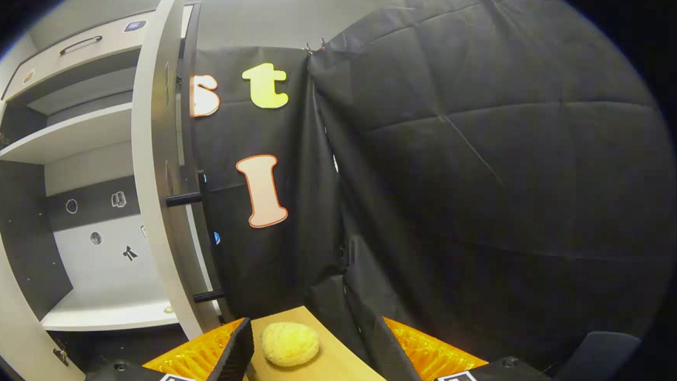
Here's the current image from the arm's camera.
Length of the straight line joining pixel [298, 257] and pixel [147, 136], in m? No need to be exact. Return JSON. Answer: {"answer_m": 0.98}
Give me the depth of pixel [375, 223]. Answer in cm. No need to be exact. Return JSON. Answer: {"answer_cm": 94}
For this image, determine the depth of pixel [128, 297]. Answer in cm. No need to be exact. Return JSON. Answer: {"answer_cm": 42}
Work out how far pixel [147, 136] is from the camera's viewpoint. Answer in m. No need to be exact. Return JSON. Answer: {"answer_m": 0.13}
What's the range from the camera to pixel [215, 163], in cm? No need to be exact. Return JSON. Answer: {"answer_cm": 83}
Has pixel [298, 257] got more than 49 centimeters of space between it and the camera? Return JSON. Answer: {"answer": true}
